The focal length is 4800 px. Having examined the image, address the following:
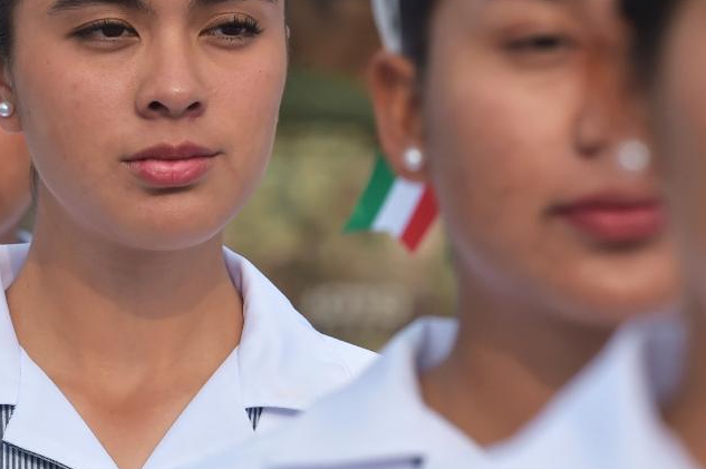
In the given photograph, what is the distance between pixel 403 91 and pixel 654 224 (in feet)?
1.96

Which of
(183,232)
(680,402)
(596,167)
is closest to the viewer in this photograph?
(680,402)

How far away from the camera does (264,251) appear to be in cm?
1828

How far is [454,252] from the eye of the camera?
5036 millimetres

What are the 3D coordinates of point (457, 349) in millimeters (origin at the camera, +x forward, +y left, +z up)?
(4976, -108, -119)

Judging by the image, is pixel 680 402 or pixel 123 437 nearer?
pixel 680 402

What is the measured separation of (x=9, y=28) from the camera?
660cm

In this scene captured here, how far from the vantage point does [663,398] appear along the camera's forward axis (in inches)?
140

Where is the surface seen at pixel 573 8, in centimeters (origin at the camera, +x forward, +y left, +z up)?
(485, -22, 23)

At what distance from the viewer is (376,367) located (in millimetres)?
4755

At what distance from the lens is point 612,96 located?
3594 mm

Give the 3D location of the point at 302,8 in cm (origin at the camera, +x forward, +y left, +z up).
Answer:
(1874, 20, 88)

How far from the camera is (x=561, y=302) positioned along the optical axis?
477 cm

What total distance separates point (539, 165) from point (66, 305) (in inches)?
74.3

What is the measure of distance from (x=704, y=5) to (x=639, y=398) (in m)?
0.30

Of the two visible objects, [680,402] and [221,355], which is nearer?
[680,402]

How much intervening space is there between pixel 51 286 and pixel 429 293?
11.6 metres

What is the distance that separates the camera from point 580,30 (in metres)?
4.82

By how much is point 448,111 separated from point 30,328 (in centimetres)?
170

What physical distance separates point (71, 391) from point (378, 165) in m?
0.57

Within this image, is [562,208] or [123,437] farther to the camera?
[123,437]

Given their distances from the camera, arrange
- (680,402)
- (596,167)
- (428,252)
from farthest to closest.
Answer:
(428,252) > (596,167) > (680,402)

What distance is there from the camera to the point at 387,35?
217 inches
